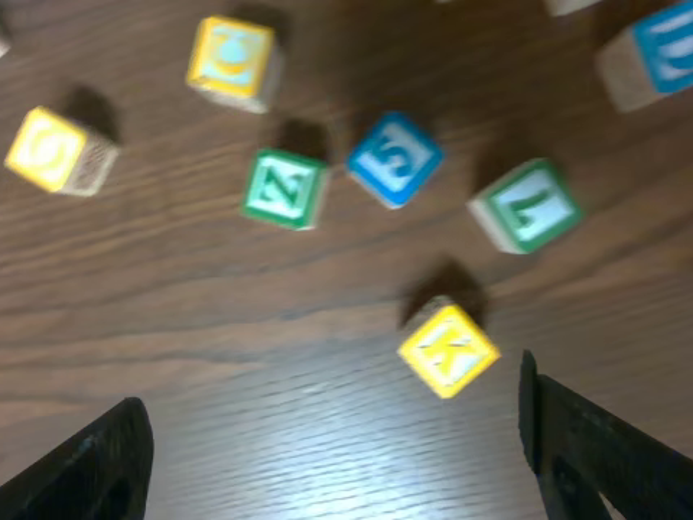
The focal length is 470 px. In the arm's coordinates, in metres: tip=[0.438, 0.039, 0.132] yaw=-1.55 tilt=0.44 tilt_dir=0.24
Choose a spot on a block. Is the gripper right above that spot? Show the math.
Block: pixel (674, 49)
Going straight down, the gripper lands at: (351, 328)
Error right in the image ≈ 0.128 m
Error up in the image ≈ 0.118 m
Image right, in the arm's axes = (cos(yaw), sin(yaw)) = (cos(-1.55), sin(-1.55)) = (0.021, -1.000)
Image up, in the arm's axes = (-sin(yaw), cos(yaw)) = (1.000, 0.021)
Move = error right × image right + error up × image up = 0.128 × (0.021, -1.000) + 0.118 × (1.000, 0.021) = (0.121, -0.126) m
Target = tip + move = (0.438, 0.039) + (0.121, -0.126) = (0.559, -0.087) m
Length of the move = √(0.121² + (-0.126)²) = 0.175 m
Lined up (within 0.02 m)? 0.175 ≥ 0.02, so no
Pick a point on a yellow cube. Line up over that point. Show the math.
Yellow cube: pixel (449, 353)
Going straight down, the gripper lands at: (351, 328)
Error right in the image ≈ 0.043 m
Error up in the image ≈ -0.005 m
Image right, in the arm's axes = (cos(yaw), sin(yaw)) = (cos(-1.55), sin(-1.55)) = (0.021, -1.000)
Image up, in the arm's axes = (-sin(yaw), cos(yaw)) = (1.000, 0.021)
Move = error right × image right + error up × image up = 0.043 × (0.021, -1.000) + (-0.005) × (1.000, 0.021) = (-0.004, -0.043) m
Target = tip + move = (0.438, 0.039) + (-0.004, -0.043) = (0.434, -0.004) m
Length of the move = √((-0.004)² + (-0.043)²) = 0.043 m
Lined up already (within 0.02 m)? 0.043 ≥ 0.02, so no
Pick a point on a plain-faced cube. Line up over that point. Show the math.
Plain-faced cube: pixel (61, 156)
Going straight down, the gripper lands at: (351, 328)
Error right in the image ≈ -0.132 m
Error up in the image ≈ 0.081 m
Image right, in the arm's axes = (cos(yaw), sin(yaw)) = (cos(-1.55), sin(-1.55)) = (0.021, -1.000)
Image up, in the arm's axes = (-sin(yaw), cos(yaw)) = (1.000, 0.021)
Move = error right × image right + error up × image up = -0.132 × (0.021, -1.000) + 0.081 × (1.000, 0.021) = (0.078, 0.134) m
Target = tip + move = (0.438, 0.039) + (0.078, 0.134) = (0.516, 0.173) m
Length of the move = √(0.078² + 0.134²) = 0.155 m
Lined up already (within 0.02 m)? 0.155 ≥ 0.02, so no
